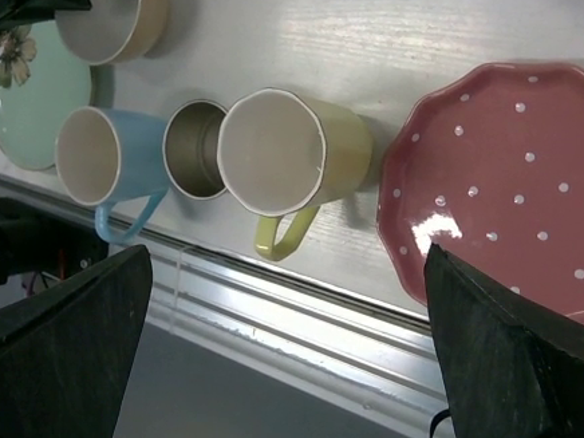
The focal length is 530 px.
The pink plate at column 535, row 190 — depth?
Around 355 mm.
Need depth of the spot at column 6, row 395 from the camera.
Around 81 mm.
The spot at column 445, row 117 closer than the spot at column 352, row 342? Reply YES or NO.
YES.
